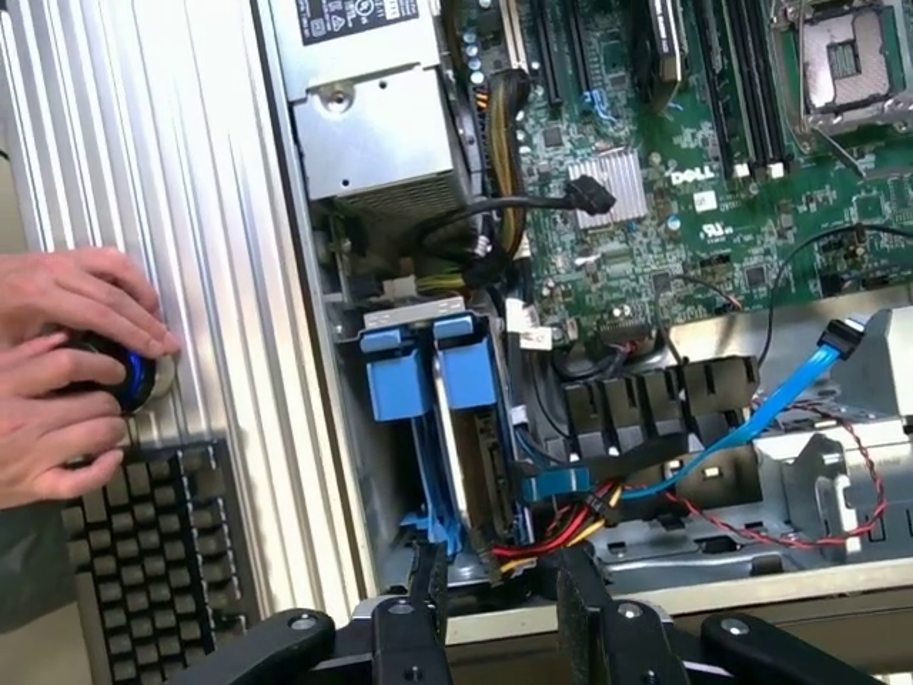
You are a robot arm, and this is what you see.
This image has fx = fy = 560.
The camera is 0.402 metres above the work surface.
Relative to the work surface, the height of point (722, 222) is 0.019 metres.
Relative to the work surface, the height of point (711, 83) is 0.024 metres.
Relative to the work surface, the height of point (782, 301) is 0.018 metres.
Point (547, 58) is 0.030 metres above the work surface.
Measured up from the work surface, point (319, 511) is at 0.000 metres.
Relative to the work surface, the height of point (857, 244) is 0.031 metres.
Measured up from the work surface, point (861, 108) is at 0.022 metres.
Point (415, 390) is 0.159 metres above the work surface.
